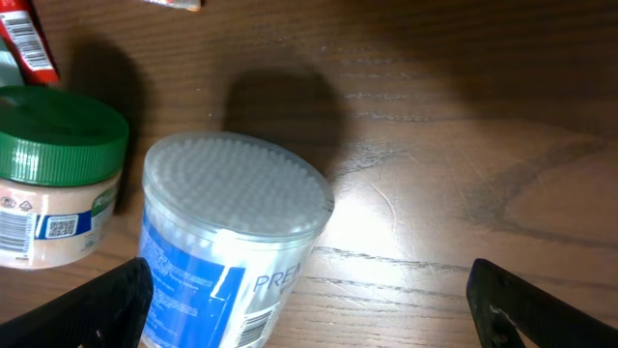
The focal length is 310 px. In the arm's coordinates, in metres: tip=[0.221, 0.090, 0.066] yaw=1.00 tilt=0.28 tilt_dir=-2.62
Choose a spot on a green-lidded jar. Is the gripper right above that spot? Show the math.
Green-lidded jar: pixel (63, 130)
Going straight down, the gripper lands at: (328, 233)
Offset right in the image ≈ -0.134 m
Offset up in the image ≈ 0.036 m
Image right, in the arm's axes = (cos(yaw), sin(yaw)) = (cos(1.00), sin(1.00)) = (0.540, 0.841)
Image up, in the arm's axes = (-sin(yaw), cos(yaw)) = (-0.841, 0.540)
Move = offset right × image right + offset up × image up = -0.134 × (0.540, 0.841) + 0.036 × (-0.841, 0.540) = (-0.103, -0.093) m
New position = tip + move = (0.221, 0.090) + (-0.103, -0.093) = (0.118, -0.003) m
Distance to move = √((-0.103)² + (-0.093)²) = 0.139 m
Lined up (within 0.02 m)? 0.139 ≥ 0.02, so no
